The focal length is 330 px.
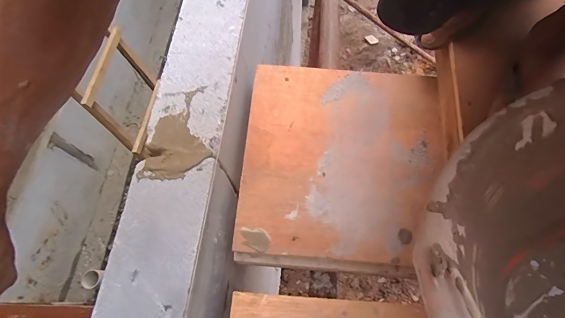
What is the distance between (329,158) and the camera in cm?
47.4

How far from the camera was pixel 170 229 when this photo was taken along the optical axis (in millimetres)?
376

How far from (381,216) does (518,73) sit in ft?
0.783

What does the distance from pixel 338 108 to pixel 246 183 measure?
0.185m

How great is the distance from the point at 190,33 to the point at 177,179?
0.736 feet

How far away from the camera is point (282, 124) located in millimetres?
496

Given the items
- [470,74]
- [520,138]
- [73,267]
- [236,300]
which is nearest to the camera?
[520,138]

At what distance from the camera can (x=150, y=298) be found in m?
0.348

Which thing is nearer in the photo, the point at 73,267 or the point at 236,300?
the point at 236,300

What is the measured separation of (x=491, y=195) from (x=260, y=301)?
0.289 metres

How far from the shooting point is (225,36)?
0.477 metres

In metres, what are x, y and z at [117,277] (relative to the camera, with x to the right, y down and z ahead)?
(-0.180, 0.129, 0.356)

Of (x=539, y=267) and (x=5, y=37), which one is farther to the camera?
(x=539, y=267)

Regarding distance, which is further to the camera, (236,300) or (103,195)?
(103,195)

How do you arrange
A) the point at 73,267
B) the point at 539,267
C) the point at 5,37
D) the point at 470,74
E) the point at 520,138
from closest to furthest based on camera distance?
the point at 5,37, the point at 520,138, the point at 539,267, the point at 470,74, the point at 73,267

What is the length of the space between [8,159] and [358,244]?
372 millimetres

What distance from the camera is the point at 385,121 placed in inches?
19.56

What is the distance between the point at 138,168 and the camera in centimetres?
40.9

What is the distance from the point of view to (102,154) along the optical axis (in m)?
2.248

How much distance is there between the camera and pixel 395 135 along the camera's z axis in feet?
1.606

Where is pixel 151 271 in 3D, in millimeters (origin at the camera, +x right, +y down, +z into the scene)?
(-143, 122, 357)

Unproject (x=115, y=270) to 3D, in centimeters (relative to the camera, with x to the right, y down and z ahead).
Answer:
(-18.3, 12.2, 35.9)

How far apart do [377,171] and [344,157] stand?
50 millimetres
